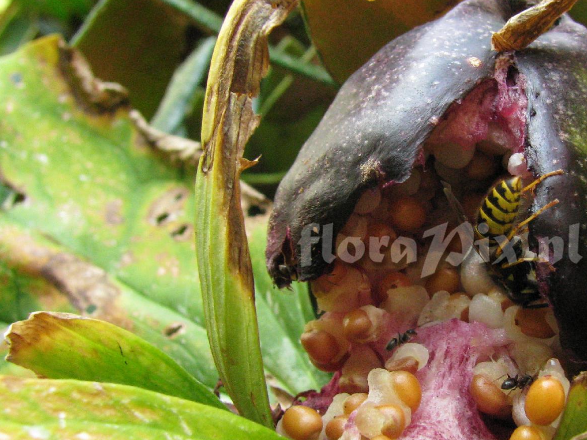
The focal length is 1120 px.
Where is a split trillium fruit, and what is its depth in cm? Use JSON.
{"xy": [447, 256], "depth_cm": 12.2}
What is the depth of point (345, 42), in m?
0.135
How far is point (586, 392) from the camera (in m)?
0.104
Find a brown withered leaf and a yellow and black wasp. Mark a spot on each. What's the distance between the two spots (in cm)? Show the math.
Brown withered leaf: pixel (232, 140), depth ≈ 10.9 cm
Yellow and black wasp: pixel (509, 238), depth ≈ 11.0 cm
Difference in the image plane ≈ 2.9 cm
Depth difference = 11.0 - 10.9 = 0.1 cm
Straight-line distance = sqrt(difference in the image plane^2 + depth difference^2) = sqrt(2.9^2 + 0.1^2) = 2.9 cm
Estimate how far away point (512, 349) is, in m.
0.116
